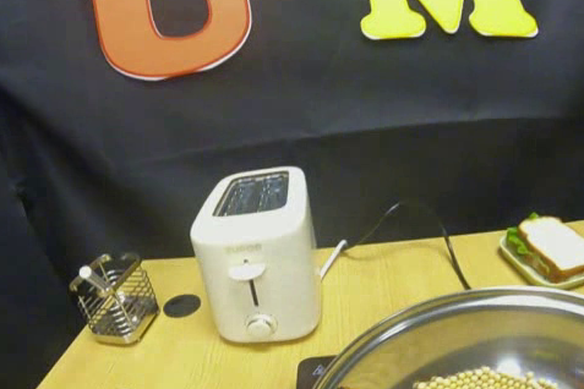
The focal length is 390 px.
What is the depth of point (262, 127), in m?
0.586
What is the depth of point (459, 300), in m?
0.260
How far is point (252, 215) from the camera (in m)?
0.388
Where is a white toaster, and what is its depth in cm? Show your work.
Position in the image: (250, 234)
Edges: (200, 268), (315, 247)
Span in the image = sqrt((315 - 200)^2 + (268 - 247)^2) = 117 px
Real span ≈ 11.6 cm
Depth = focal length * real span / span in the image = 390 * 11.6 / 117 = 38.7 cm
